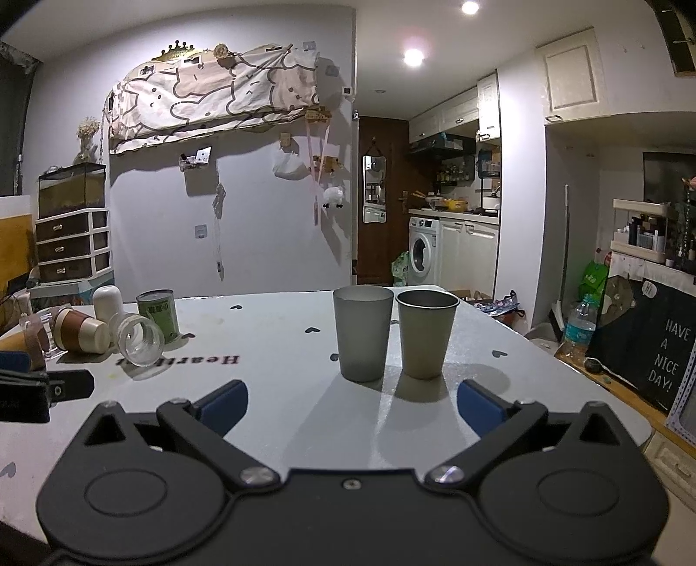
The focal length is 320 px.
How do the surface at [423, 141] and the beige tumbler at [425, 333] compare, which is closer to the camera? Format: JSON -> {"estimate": "beige tumbler at [425, 333]"}
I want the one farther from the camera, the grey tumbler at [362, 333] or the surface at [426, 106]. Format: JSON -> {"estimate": "surface at [426, 106]"}
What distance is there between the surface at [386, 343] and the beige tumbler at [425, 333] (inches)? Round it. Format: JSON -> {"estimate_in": 2}
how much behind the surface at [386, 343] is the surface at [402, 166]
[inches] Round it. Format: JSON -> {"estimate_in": 115}
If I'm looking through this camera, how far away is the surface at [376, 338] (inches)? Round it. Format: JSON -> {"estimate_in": 15}
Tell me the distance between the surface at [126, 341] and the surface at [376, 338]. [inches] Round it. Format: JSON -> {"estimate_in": 14}
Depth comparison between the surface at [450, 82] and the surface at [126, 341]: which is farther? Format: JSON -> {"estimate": "surface at [450, 82]"}
